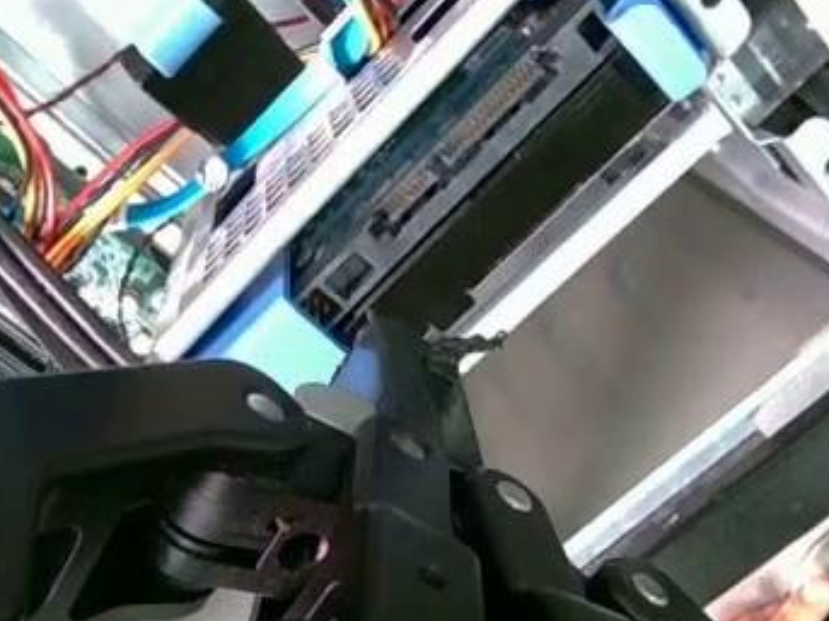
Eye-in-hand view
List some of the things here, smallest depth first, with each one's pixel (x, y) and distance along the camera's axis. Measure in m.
- blue flat cable: [349, 47]; 0.206 m
- blue flat cable: [315, 83]; 0.215 m
- orange wire bundle: [122, 180]; 0.235 m
- blue flat cable: [158, 211]; 0.244 m

